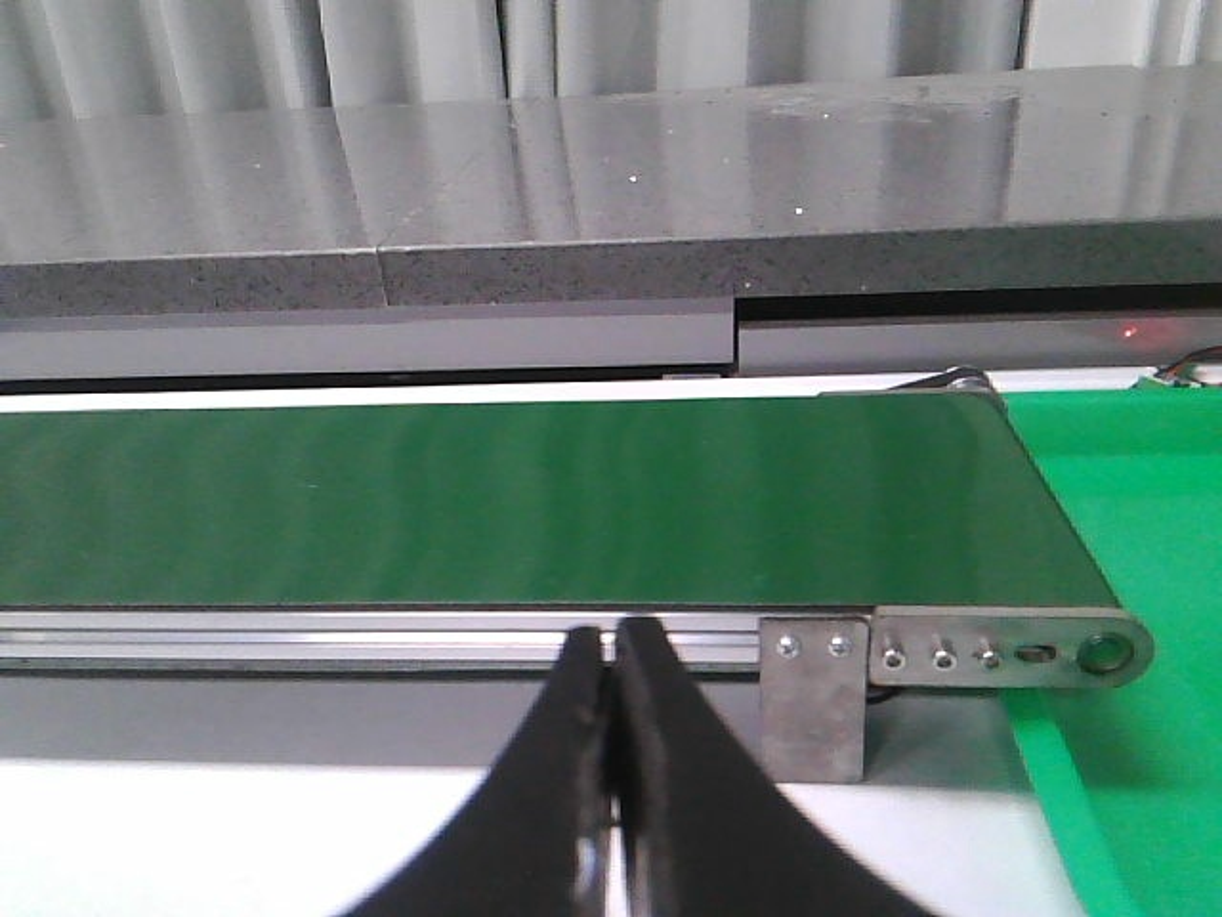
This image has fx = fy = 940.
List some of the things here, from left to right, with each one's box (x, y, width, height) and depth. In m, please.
1. dark green panel: [0, 392, 1115, 214], 0.347 m
2. metal bracket: [760, 613, 111, 170], 0.300 m
3. green sheet: [1006, 390, 216, 527], 0.311 m

